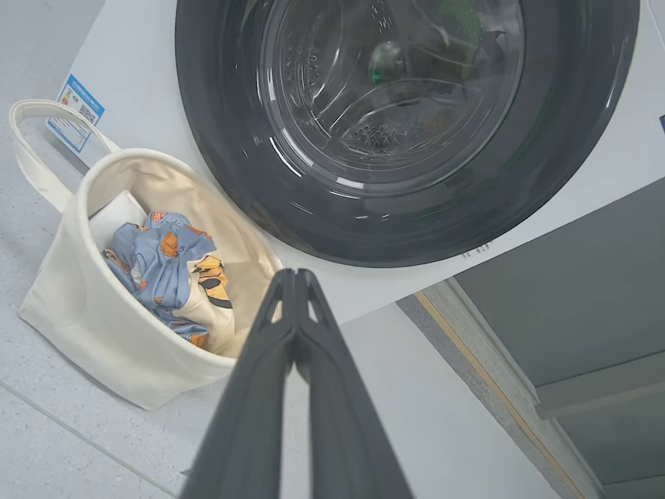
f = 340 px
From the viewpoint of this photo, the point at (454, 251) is 48.1 centimetres away.
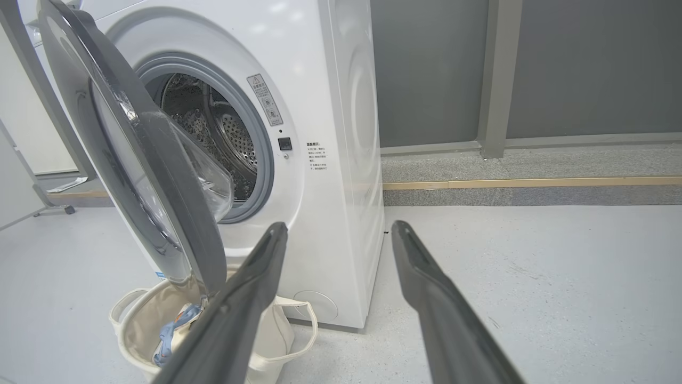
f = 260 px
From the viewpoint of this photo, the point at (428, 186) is 109.8 centimetres away.
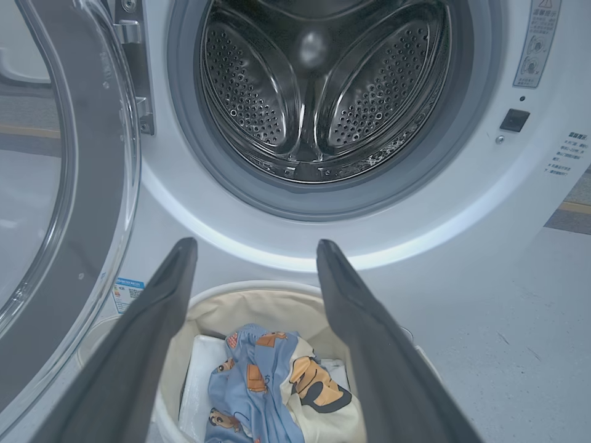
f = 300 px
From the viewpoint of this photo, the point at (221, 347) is 46.9 centimetres away.
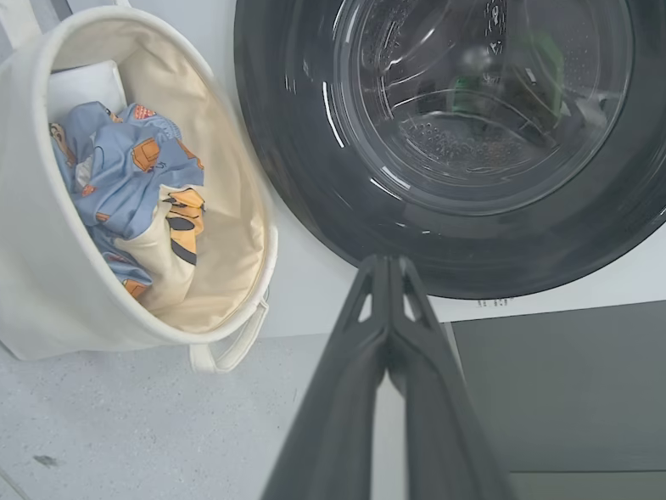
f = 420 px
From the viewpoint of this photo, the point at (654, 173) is 35.7 centimetres away.
